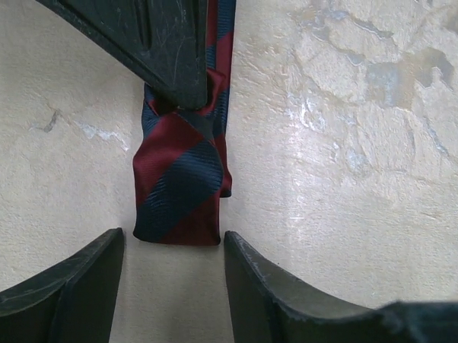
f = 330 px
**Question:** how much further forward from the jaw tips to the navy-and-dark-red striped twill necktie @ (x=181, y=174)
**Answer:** 6 mm

